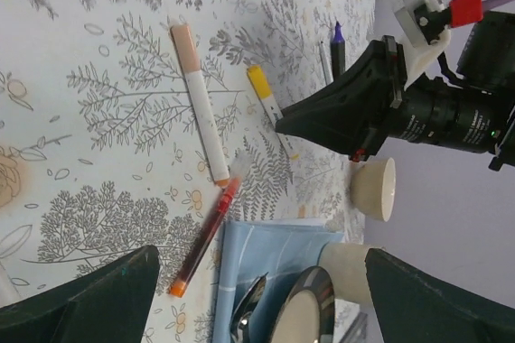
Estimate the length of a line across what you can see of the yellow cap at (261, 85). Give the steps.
True size ≈ 3.3 cm
Edges: (251, 66), (267, 96)
Size in pixels = √((267 - 251)² + (96 - 66)²) = 34 px
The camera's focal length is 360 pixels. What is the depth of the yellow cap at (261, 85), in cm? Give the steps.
Distance = focal length × true size / size in pixels = 360 × 3.3 / 34 = 34.9 cm
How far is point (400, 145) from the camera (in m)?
0.751
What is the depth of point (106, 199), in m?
0.208
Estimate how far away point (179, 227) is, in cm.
26.5
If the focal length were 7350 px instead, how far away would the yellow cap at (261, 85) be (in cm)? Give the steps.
Distance = focal length × true size / size in pixels = 7350 × 3.3 / 34 = 713.4 cm
